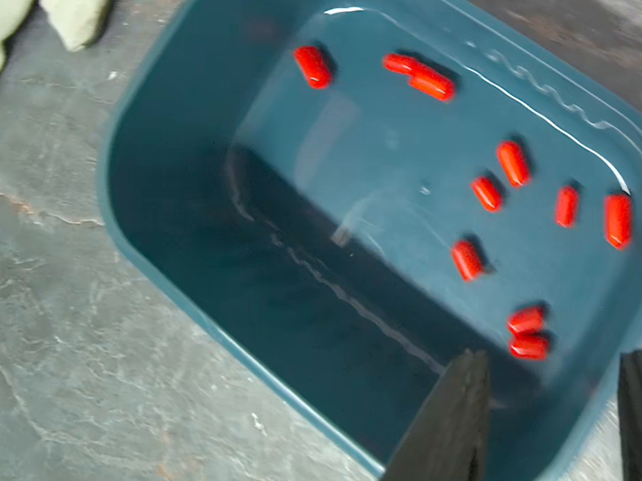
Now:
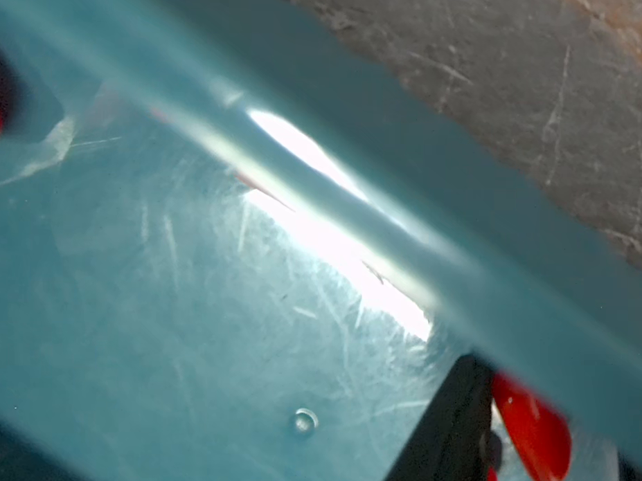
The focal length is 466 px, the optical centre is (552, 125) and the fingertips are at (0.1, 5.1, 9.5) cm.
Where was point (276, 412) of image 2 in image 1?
[414, 186]
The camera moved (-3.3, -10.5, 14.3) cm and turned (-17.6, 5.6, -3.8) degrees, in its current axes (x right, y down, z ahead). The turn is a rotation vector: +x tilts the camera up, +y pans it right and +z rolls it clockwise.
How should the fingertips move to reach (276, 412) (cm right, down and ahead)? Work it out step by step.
Match in image 1: (414, 186)
Lens distortion: small
Corrected for the turn = (414, 186) rotated by (17.6, -5.6, 3.8) degrees = (362, 30)
Disparity in y = 30 - 412 = -382 px
Pixels from centre = 30 - 125 = -95 px
Depth = (focal length · move down - pixels from centre · move ahead) / disparity = (466 · (-10.5) - (-95) · 14.3) / (-382) = (-4893 - (-1358.5)) / (-382) = -3534.5 / (-382) = 9.3 cm
Right of the camera ≈ -5.5 cm
Down from the camera ≈ 5.3 cm
Offset = (right, down, depth) - fingertips = (-5.5, 5.3, 9.3) - (0.1, 5.1, 9.5) = (-5.6, 0.2, -0.2) cm
If I closed now, would that point be between the fingertips? no
